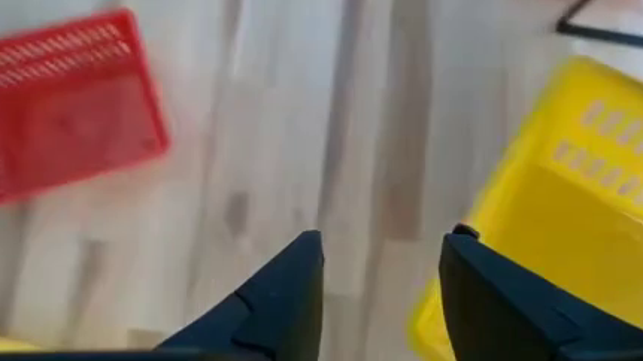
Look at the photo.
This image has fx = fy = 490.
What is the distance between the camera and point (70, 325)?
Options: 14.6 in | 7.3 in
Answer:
14.6 in
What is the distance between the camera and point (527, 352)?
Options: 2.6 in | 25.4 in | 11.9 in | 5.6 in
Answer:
2.6 in
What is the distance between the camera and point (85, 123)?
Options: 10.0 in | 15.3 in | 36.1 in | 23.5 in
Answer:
15.3 in
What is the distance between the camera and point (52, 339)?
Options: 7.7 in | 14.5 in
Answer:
14.5 in
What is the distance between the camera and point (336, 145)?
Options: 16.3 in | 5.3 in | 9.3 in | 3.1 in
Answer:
16.3 in
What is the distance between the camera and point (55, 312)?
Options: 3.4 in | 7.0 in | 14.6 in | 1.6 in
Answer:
14.6 in
